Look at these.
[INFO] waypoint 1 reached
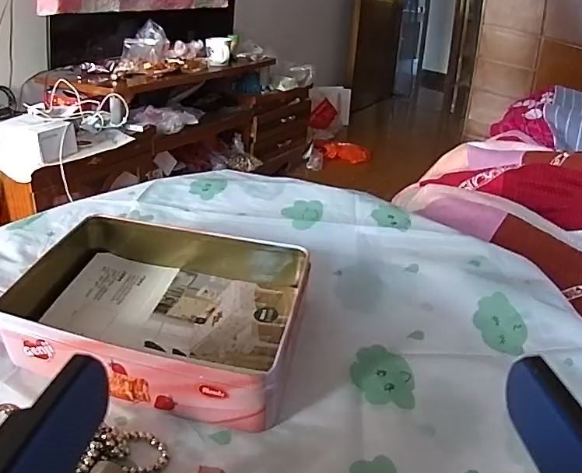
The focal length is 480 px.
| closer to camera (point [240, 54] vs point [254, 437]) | point [254, 437] |
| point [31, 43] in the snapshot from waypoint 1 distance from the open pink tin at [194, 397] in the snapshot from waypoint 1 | 157.0 cm |
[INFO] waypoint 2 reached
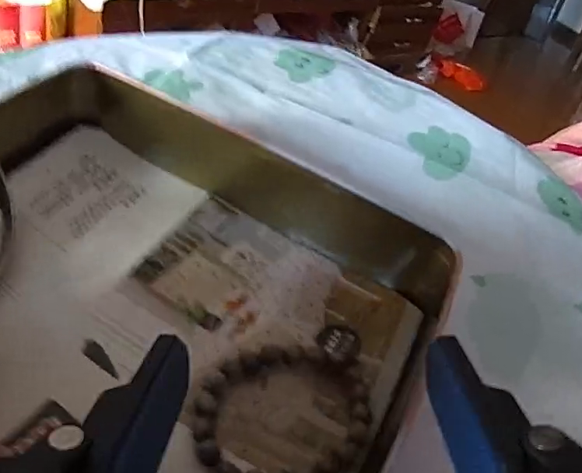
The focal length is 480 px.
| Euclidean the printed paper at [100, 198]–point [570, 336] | 24.7 cm |
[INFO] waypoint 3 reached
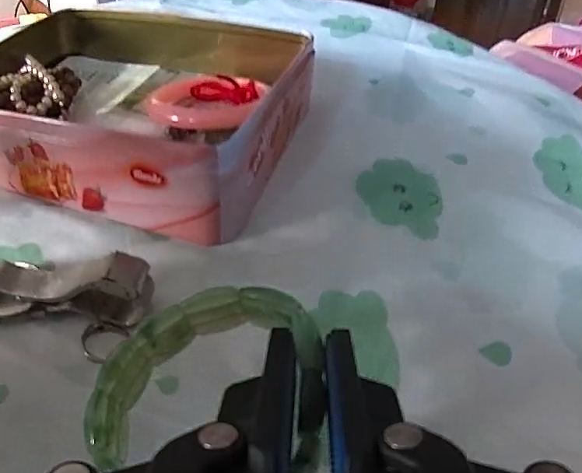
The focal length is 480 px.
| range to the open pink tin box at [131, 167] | 18.6 cm |
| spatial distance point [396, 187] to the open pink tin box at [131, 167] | 13.2 cm |
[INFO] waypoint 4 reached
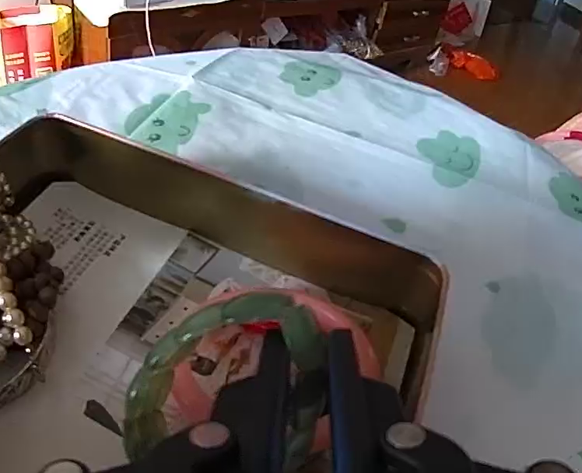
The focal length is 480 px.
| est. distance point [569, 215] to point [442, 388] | 16.9 cm |
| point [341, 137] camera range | 30.1 cm |
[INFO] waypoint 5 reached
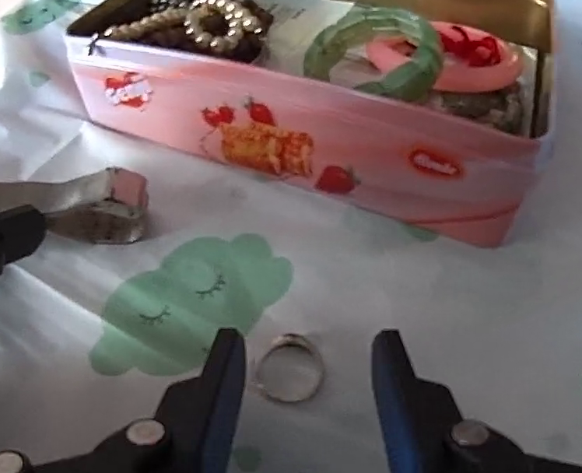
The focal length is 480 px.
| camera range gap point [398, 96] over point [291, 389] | 4.4 cm |
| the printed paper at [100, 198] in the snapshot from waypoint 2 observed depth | 21.3 cm |
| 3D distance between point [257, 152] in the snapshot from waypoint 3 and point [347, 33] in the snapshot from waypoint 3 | 23.9 cm |
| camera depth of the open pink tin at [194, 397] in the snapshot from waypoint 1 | 26.7 cm |
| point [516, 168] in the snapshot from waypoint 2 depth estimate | 31.4 cm |
